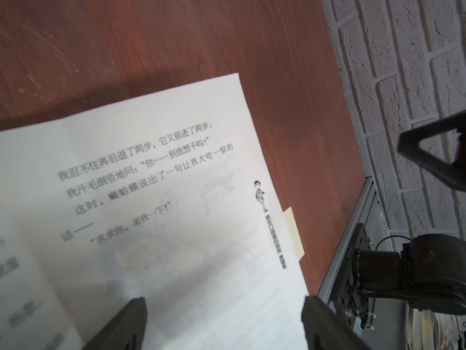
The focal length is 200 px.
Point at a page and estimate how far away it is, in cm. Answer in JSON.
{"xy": [134, 186], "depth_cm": 11.3}
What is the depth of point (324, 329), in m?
0.07
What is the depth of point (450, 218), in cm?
49.3
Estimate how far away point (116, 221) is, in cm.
10.7
